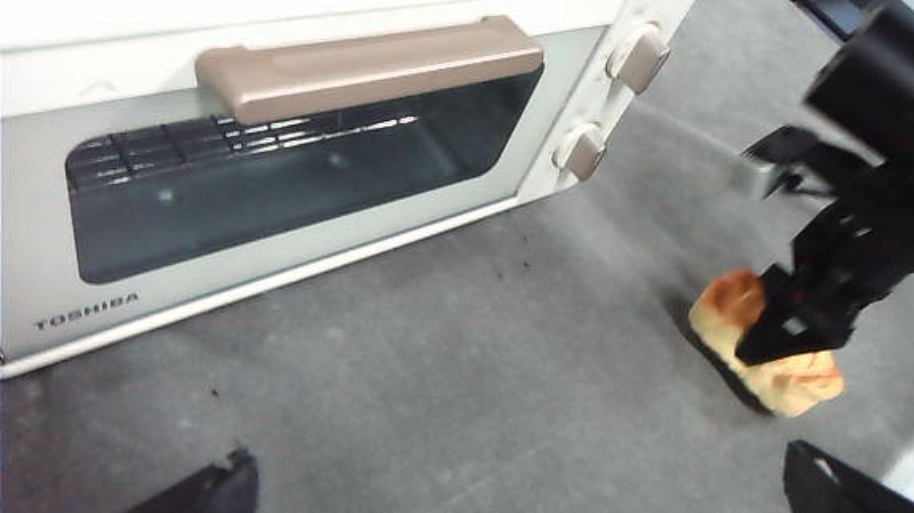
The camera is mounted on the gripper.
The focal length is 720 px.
the bread lateral displacement from the jaws: 17.3 cm to the right
TCP approach offset of the bread: 31.9 cm
